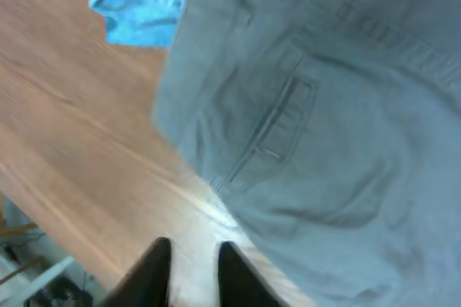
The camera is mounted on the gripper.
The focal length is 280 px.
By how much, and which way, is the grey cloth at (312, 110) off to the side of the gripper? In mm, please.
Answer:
right 102
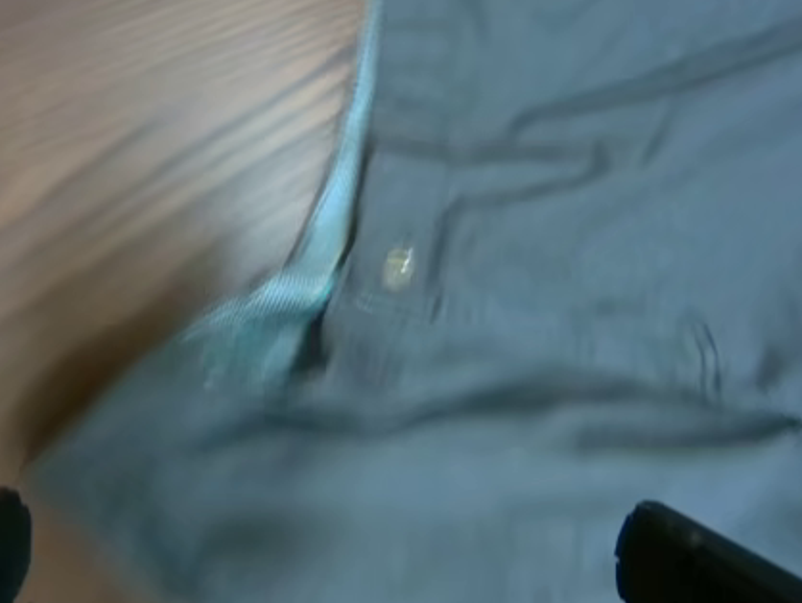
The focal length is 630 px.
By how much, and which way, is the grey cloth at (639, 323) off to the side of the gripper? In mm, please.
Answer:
right 169
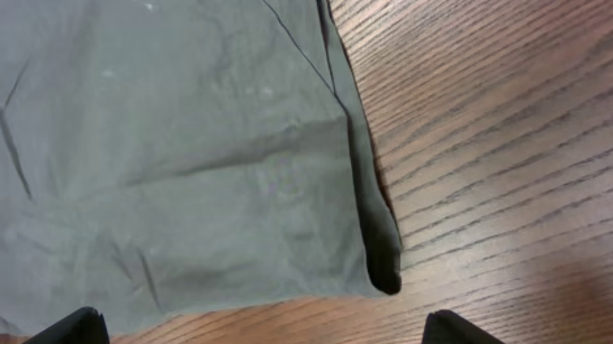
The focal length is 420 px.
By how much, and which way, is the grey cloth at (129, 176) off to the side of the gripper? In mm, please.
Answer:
left 96
